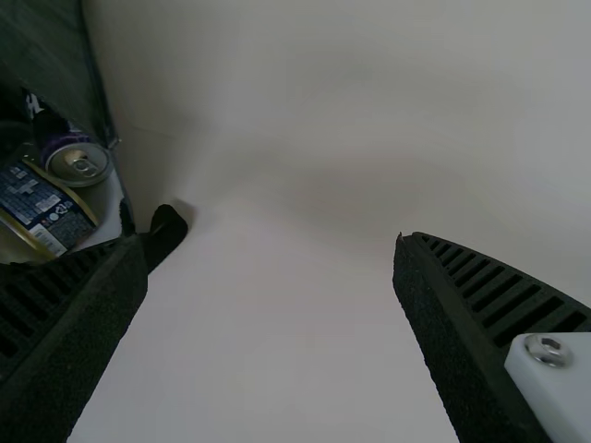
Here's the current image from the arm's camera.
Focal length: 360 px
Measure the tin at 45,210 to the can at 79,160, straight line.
Approximately 5.8 centimetres.
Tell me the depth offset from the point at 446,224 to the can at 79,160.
Approximately 7.0 centimetres.
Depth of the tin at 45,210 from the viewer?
Approximately 28.4 centimetres.
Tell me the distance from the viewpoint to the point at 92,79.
Approximately 25.9 centimetres.
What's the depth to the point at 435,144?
Approximately 26.9 centimetres.
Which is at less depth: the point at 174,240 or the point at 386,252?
The point at 386,252.
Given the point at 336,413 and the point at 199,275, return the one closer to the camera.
The point at 336,413.
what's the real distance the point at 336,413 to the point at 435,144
Approximately 20.0 centimetres.
